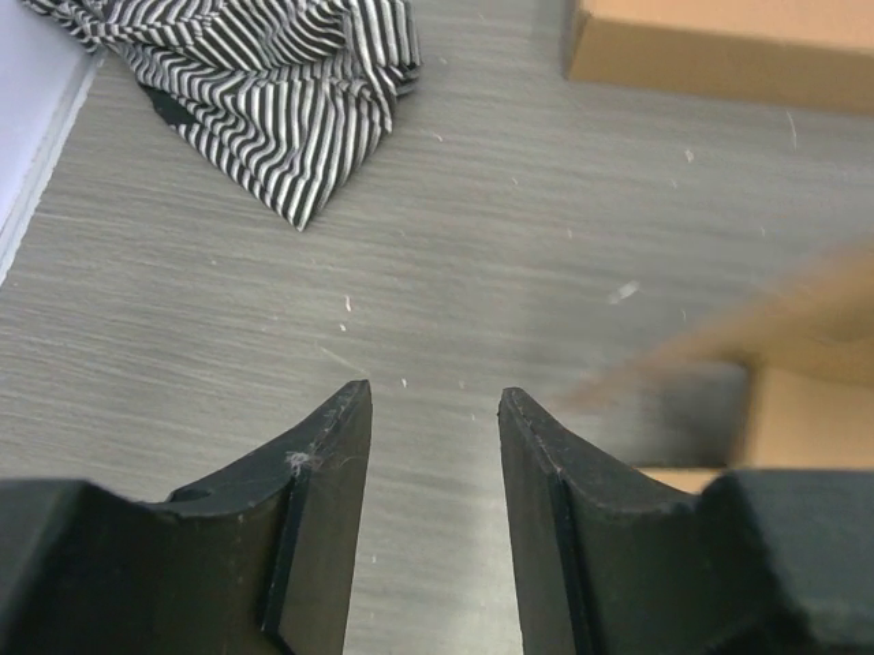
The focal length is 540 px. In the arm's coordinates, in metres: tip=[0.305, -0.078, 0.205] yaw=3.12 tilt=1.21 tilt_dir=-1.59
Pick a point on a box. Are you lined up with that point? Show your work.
Box: at (811, 433)
Spot straight below the gripper: (428, 455)
Offset right in the picture: about 0.199 m
Offset up in the picture: about 0.007 m
Picture right, in the arm's axes = (cos(yaw), sin(yaw)) = (cos(3.12), sin(3.12)) = (-1.000, 0.022)
Picture up, in the arm's axes = (-sin(yaw), cos(yaw)) = (-0.022, -1.000)
Move = offset right * picture right + offset up * picture up = 0.199 * (-1.000, 0.022) + 0.007 * (-0.022, -1.000) = (-0.199, -0.003) m
Goal = tip + move = (0.305, -0.078) + (-0.199, -0.003) = (0.106, -0.081) m
Length of the move = sqrt((-0.199)^2 + (-0.003)^2) = 0.199 m
Lined up (within 0.02 m)? 0.199 >= 0.02, so no
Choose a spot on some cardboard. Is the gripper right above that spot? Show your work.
Cardboard: at (802, 53)
Spot straight below the gripper: (428, 455)
Offset right in the picture: about 0.246 m
Offset up in the picture: about 0.261 m
Picture right, in the arm's axes = (cos(yaw), sin(yaw)) = (cos(3.12), sin(3.12)) = (-1.000, 0.022)
Picture up, in the arm's axes = (-sin(yaw), cos(yaw)) = (-0.022, -1.000)
Move = offset right * picture right + offset up * picture up = 0.246 * (-1.000, 0.022) + 0.261 * (-0.022, -1.000) = (-0.252, -0.256) m
Goal = tip + move = (0.305, -0.078) + (-0.252, -0.256) = (0.053, -0.334) m
Length of the move = sqrt((-0.252)^2 + (-0.256)^2) = 0.359 m
Lined up (within 0.02 m)? 0.359 >= 0.02, so no
